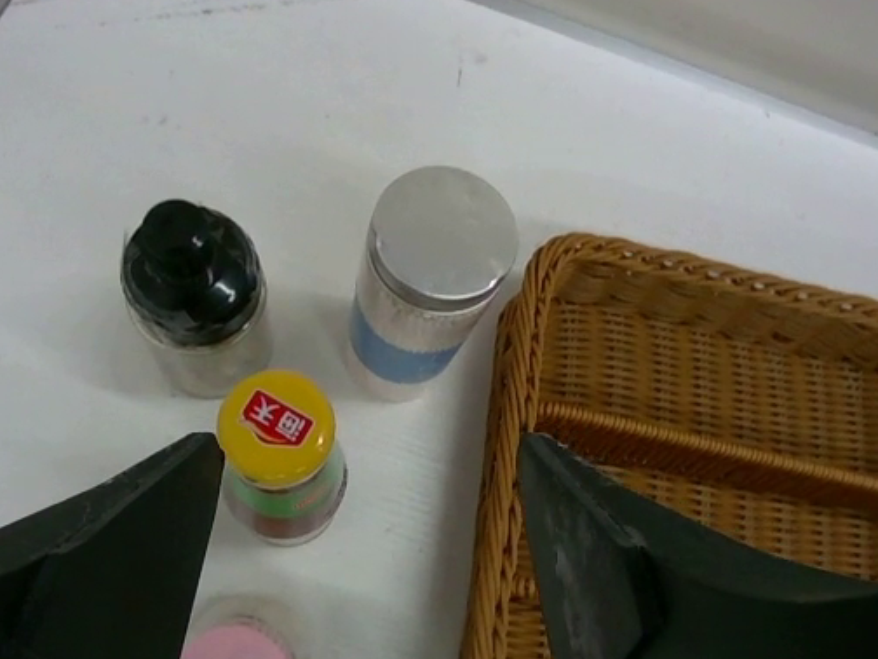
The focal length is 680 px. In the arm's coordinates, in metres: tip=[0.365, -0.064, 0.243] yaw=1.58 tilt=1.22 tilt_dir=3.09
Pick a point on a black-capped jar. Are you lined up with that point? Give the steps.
Black-capped jar: at (194, 286)
Spot straight below the gripper: (316, 536)
Gap right in the picture ≈ -0.056 m
Gap up in the picture ≈ 0.091 m
Picture right, in the arm's axes = (cos(yaw), sin(yaw)) = (cos(1.58), sin(1.58)) = (-0.009, 1.000)
Picture up, in the arm's axes = (-sin(yaw), cos(yaw)) = (-1.000, -0.009)
Move = gap right × picture right + gap up × picture up = -0.056 × (-0.009, 1.000) + 0.091 × (-1.000, -0.009) = (-0.090, -0.057) m
New position = tip + move = (0.365, -0.064) + (-0.090, -0.057) = (0.275, -0.121) m
Length of the move = √((-0.090)² + (-0.057)²) = 0.107 m
Lined up (within 0.02 m)? 0.107 ≥ 0.02, so no
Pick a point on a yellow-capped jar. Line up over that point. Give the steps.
Yellow-capped jar: at (277, 452)
Spot straight below the gripper: (316, 536)
Gap right in the picture ≈ -0.019 m
Gap up in the picture ≈ 0.014 m
Picture right, in the arm's axes = (cos(yaw), sin(yaw)) = (cos(1.58), sin(1.58)) = (-0.009, 1.000)
Picture up, in the arm's axes = (-sin(yaw), cos(yaw)) = (-1.000, -0.009)
Move = gap right × picture right + gap up × picture up = -0.019 × (-0.009, 1.000) + 0.014 × (-1.000, -0.009) = (-0.014, -0.019) m
New position = tip + move = (0.365, -0.064) + (-0.014, -0.019) = (0.351, -0.083) m
Length of the move = √((-0.014)² + (-0.019)²) = 0.024 m
Lined up already (within 0.02 m)? 0.024 ≥ 0.02, so no
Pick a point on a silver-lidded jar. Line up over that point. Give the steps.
Silver-lidded jar: at (438, 269)
Spot straight below the gripper: (316, 536)
Gap right in the picture ≈ 0.037 m
Gap up in the picture ≈ 0.088 m
Picture right, in the arm's axes = (cos(yaw), sin(yaw)) = (cos(1.58), sin(1.58)) = (-0.009, 1.000)
Picture up, in the arm's axes = (-sin(yaw), cos(yaw)) = (-1.000, -0.009)
Move = gap right × picture right + gap up × picture up = 0.037 × (-0.009, 1.000) + 0.088 × (-1.000, -0.009) = (-0.088, 0.036) m
New position = tip + move = (0.365, -0.064) + (-0.088, 0.036) = (0.277, -0.028) m
Length of the move = √((-0.088)² + 0.036²) = 0.095 m
Lined up already (within 0.02 m)? 0.095 ≥ 0.02, so no
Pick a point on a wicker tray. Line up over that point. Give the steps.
Wicker tray: at (682, 403)
Spot straight below the gripper: (316, 536)
Gap right in the picture ≈ 0.219 m
Gap up in the picture ≈ 0.083 m
Picture right, in the arm's axes = (cos(yaw), sin(yaw)) = (cos(1.58), sin(1.58)) = (-0.009, 1.000)
Picture up, in the arm's axes = (-sin(yaw), cos(yaw)) = (-1.000, -0.009)
Move = gap right × picture right + gap up × picture up = 0.219 × (-0.009, 1.000) + 0.083 × (-1.000, -0.009) = (-0.085, 0.218) m
New position = tip + move = (0.365, -0.064) + (-0.085, 0.218) = (0.280, 0.154) m
Length of the move = √((-0.085)² + 0.218²) = 0.234 m
Lined up already (within 0.02 m)? 0.234 ≥ 0.02, so no
